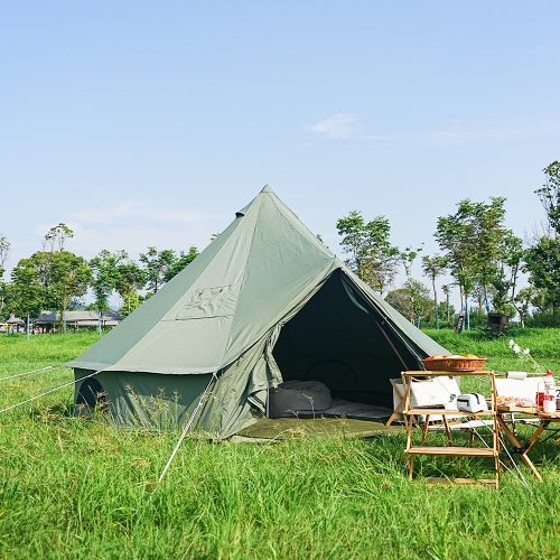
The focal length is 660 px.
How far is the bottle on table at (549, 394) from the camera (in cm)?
405.5
